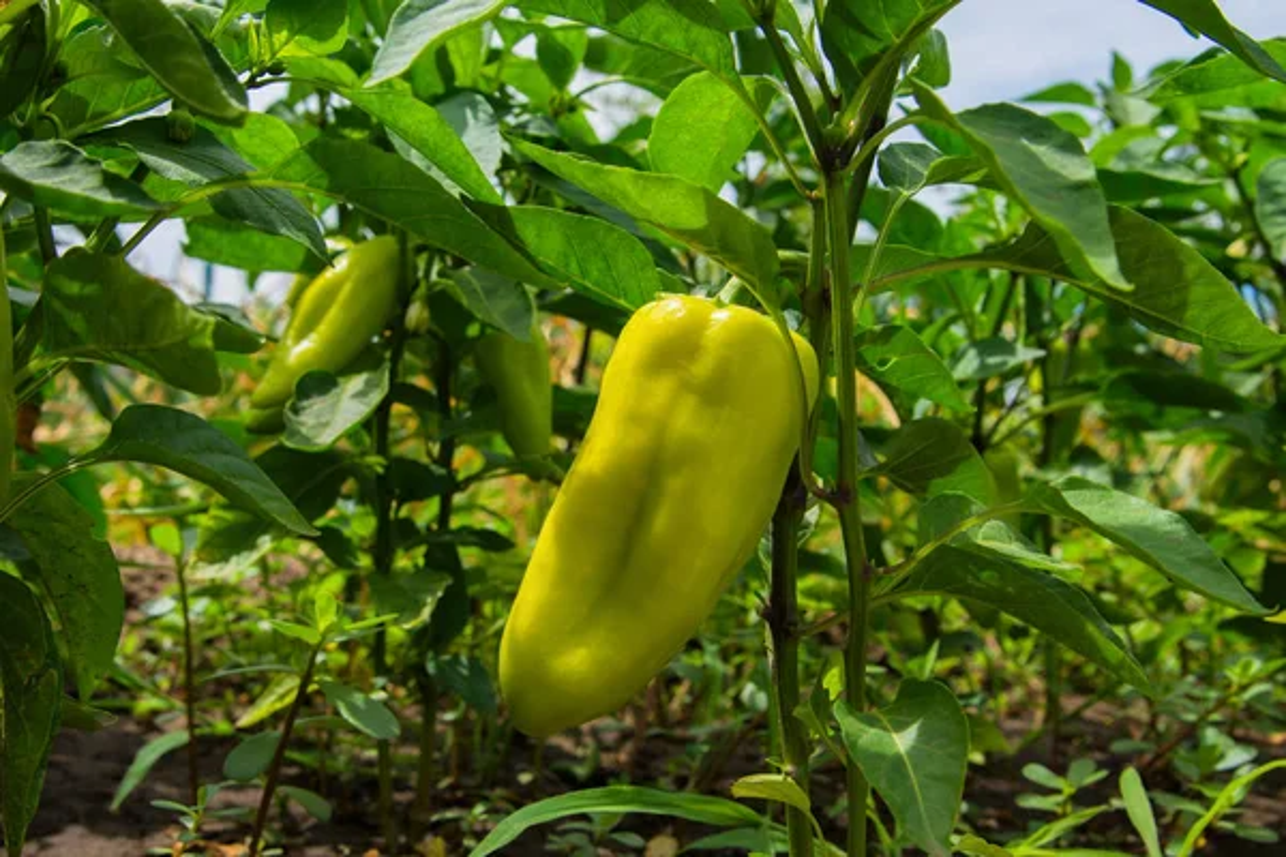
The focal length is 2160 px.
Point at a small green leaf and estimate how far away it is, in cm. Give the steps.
Pixel: (404, 202)
Endpoints: (303, 148), (549, 283)
Apparent size = sqrt((549 - 303)**2 + (283 - 148)**2) = 281 px
Physical size ~ 8.2 cm
Distance = focal length * physical size / apparent size = 2160 * 8.2 / 281 = 63.0 cm
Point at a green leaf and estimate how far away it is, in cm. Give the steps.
Pixel: (1143, 262)
Endpoints: (890, 249), (1280, 335)
Apparent size = sqrt((1280 - 890)**2 + (335 - 249)**2) = 399 px
Physical size ~ 11.2 cm
Distance = focal length * physical size / apparent size = 2160 * 11.2 / 399 = 60.6 cm
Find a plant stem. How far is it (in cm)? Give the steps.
Pixel: (384, 525)
Endpoints: (384, 843), (401, 234)
Apparent size = sqrt((401 - 384)**2 + (843 - 234)**2) = 609 px
Physical size ~ 25.2 cm
Distance = focal length * physical size / apparent size = 2160 * 25.2 / 609 = 89.4 cm
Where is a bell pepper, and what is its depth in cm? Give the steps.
Pixel: (654, 508)
Endpoints: (539, 735), (753, 311)
Apparent size = sqrt((753 - 539)**2 + (735 - 311)**2) = 475 px
Physical size ~ 13.4 cm
Distance = focal length * physical size / apparent size = 2160 * 13.4 / 475 = 60.9 cm
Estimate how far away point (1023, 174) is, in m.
0.52
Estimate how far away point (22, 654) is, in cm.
63.3
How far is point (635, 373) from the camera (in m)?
0.62
